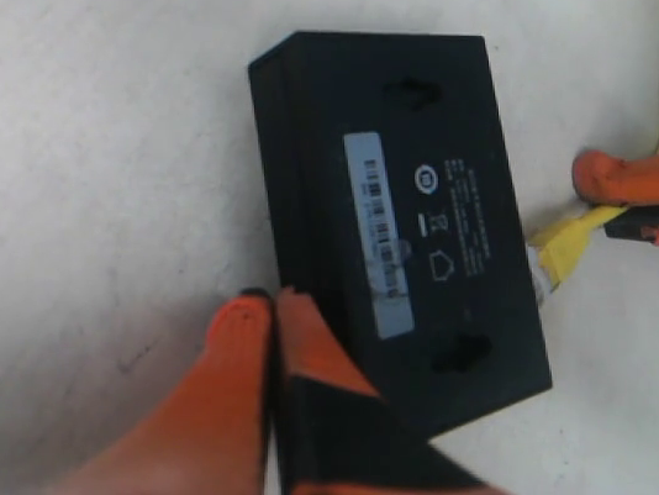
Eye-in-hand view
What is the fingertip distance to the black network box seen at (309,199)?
The Euclidean distance from the gripper fingertips to the black network box seen at (309,199) is 28 mm.

